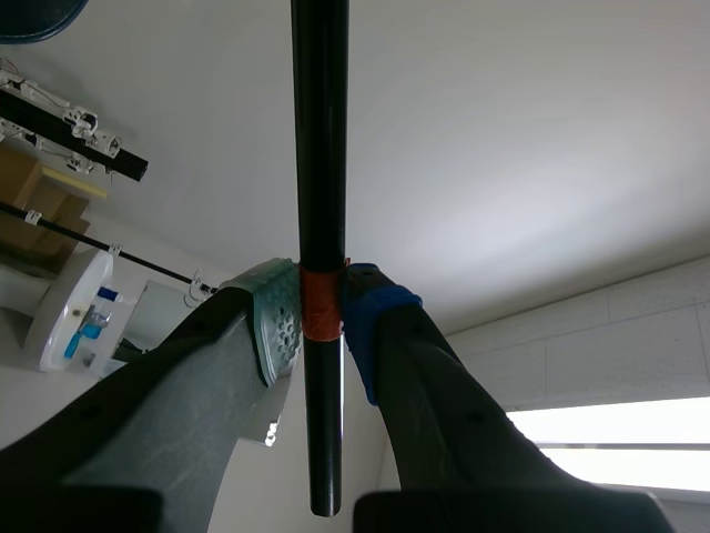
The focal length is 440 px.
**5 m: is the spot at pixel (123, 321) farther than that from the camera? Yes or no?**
no

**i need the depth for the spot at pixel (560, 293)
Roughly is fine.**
The distance from the camera to the spot at pixel (560, 293) is 2.0 m.

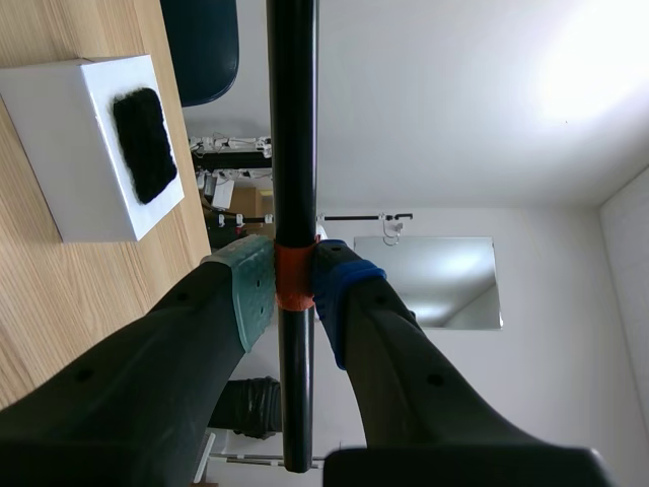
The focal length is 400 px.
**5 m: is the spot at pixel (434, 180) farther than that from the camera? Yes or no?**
no

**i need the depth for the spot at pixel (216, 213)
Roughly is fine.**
The distance from the camera to the spot at pixel (216, 213) is 2.2 m.

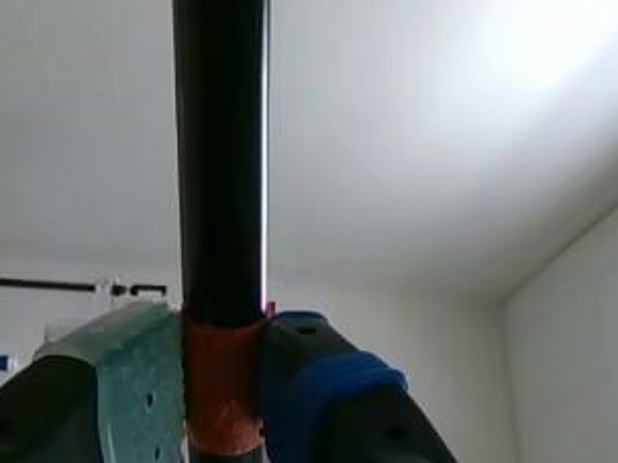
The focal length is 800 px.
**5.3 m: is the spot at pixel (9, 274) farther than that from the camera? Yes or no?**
no

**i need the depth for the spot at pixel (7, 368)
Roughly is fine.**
The distance from the camera to the spot at pixel (7, 368) is 2.4 m.

